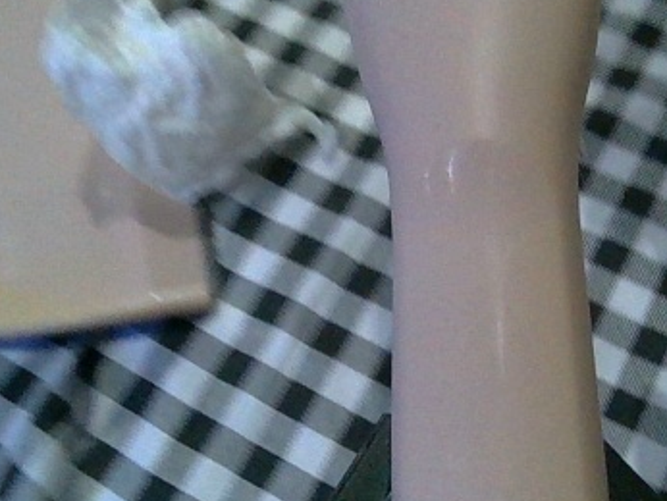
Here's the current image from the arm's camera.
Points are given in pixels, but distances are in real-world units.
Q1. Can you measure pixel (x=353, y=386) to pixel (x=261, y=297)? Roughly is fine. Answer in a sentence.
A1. The vector from pixel (x=353, y=386) to pixel (x=261, y=297) has a length of 4 centimetres.

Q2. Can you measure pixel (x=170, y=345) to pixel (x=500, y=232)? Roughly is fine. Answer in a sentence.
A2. The vector from pixel (x=170, y=345) to pixel (x=500, y=232) has a length of 16 centimetres.

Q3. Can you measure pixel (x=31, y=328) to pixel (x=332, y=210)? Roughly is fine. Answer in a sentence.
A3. The vector from pixel (x=31, y=328) to pixel (x=332, y=210) has a length of 9 centimetres.

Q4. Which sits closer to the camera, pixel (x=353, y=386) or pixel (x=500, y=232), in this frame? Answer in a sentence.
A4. Pixel (x=353, y=386) and pixel (x=500, y=232) differ in depth, and the closer of them is pixel (x=500, y=232).

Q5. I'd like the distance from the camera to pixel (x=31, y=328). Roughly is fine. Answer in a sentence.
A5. The depth of pixel (x=31, y=328) is 23 centimetres.

